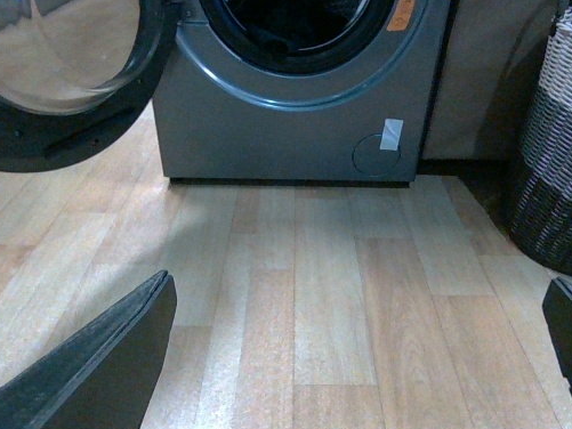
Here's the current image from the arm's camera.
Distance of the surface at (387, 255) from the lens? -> 0.934 metres.
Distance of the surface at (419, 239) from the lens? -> 0.975 metres.
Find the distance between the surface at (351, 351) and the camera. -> 0.738 metres.
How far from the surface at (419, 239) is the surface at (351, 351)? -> 0.345 metres.
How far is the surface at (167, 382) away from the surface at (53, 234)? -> 0.466 metres.
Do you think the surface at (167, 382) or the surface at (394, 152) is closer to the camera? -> The surface at (167, 382).
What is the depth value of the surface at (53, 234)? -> 0.970 metres.
